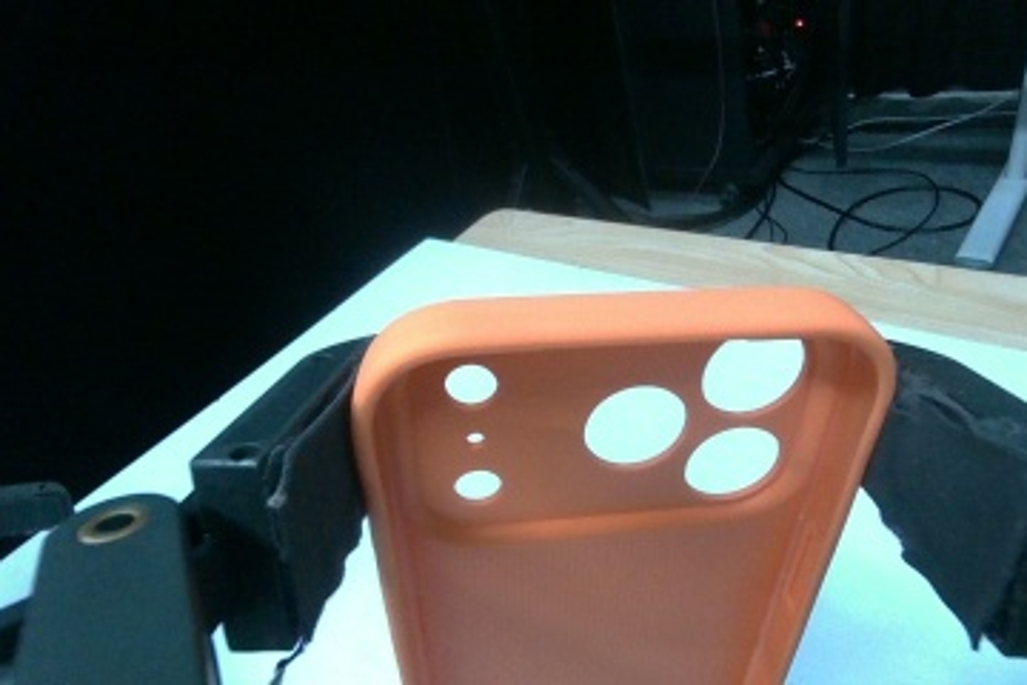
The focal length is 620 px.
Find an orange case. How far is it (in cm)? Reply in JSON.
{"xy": [594, 577], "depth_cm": 10.0}
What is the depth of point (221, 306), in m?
1.054
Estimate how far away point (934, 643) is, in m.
0.237
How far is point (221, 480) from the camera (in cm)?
6.3
